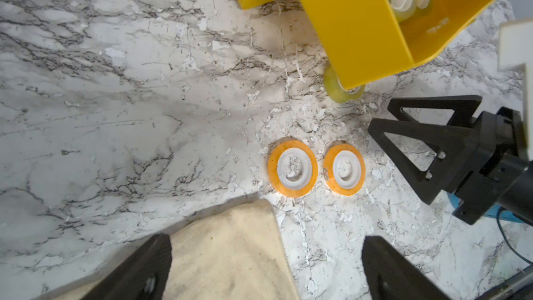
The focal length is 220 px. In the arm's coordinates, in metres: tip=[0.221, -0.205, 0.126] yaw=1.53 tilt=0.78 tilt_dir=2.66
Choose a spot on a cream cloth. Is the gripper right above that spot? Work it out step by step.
Cream cloth: at (221, 260)
Spot straight below the gripper: (217, 208)
Error right in the image ≈ 0.004 m
Error up in the image ≈ -0.039 m
Image right, in the arm's axes = (cos(yaw), sin(yaw)) = (cos(1.53), sin(1.53)) = (0.041, 0.999)
Image up, in the arm's axes = (-sin(yaw), cos(yaw)) = (-0.999, 0.041)
Move = error right × image right + error up × image up = 0.004 × (0.041, 0.999) + (-0.039) × (-0.999, 0.041) = (0.039, 0.002) m
Goal = tip + move = (0.221, -0.205) + (0.039, 0.002) = (0.260, -0.203) m
Distance to move = √(0.039² + 0.002²) = 0.039 m
Lined up (within 0.02 m)? 0.039 ≥ 0.02, so no
